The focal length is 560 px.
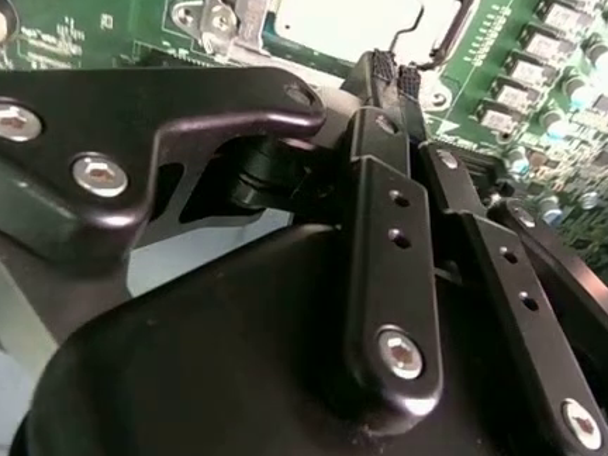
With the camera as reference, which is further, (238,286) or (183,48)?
(183,48)

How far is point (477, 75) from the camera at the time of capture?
7.71 inches

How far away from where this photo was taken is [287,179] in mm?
119

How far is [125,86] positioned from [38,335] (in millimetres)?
44

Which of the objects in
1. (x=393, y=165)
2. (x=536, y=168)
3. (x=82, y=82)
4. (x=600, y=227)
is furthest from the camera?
(x=600, y=227)

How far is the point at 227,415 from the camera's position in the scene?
62 mm

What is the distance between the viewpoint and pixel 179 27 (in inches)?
7.51

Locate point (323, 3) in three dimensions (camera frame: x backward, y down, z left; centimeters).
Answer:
(-17.5, -7.1, -0.6)

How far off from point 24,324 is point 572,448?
71 millimetres

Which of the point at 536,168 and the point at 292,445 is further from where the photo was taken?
the point at 536,168

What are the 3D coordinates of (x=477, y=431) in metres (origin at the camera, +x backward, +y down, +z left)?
(-0.075, 0.028, -0.024)

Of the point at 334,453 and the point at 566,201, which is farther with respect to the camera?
the point at 566,201

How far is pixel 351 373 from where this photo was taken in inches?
2.59

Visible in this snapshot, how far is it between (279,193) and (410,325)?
2.05 inches

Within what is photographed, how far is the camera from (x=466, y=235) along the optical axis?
0.10 m

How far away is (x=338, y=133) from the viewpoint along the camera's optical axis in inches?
5.05

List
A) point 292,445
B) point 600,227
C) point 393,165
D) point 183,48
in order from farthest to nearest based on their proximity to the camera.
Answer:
1. point 600,227
2. point 183,48
3. point 393,165
4. point 292,445

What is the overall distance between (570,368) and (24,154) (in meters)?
0.08

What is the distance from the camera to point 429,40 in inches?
7.19

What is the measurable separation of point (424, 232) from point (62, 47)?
0.16m

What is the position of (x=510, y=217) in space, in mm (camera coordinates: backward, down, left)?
(-126, -2, -47)

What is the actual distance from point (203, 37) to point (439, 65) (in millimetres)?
81

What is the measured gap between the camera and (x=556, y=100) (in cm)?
20.1
